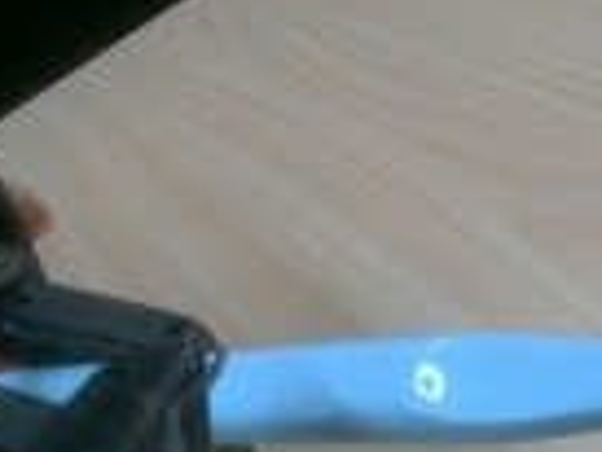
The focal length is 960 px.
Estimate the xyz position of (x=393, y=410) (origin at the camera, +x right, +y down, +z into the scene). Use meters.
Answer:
(0.010, 0.020, 0.103)

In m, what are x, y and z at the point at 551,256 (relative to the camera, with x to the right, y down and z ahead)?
(0.067, 0.008, 0.251)

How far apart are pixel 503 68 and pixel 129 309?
0.22 m

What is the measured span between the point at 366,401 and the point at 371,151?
224 millimetres

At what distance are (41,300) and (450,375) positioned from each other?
0.08 m

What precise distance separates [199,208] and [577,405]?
258 millimetres

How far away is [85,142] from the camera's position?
16.46 inches

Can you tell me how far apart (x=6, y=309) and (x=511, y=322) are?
130 millimetres

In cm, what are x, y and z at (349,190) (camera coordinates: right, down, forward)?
(1.6, -1.1, 31.2)

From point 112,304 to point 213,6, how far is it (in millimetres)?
344

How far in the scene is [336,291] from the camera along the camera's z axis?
0.28m

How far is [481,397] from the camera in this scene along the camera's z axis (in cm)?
9.6

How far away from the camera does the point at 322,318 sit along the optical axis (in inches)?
10.64

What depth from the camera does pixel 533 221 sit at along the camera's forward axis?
26.4 cm

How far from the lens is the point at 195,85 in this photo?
1.367ft

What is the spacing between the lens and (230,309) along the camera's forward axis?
29.1 centimetres

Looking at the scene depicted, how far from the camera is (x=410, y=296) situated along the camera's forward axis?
26.2cm

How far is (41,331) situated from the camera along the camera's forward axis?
0.15 metres
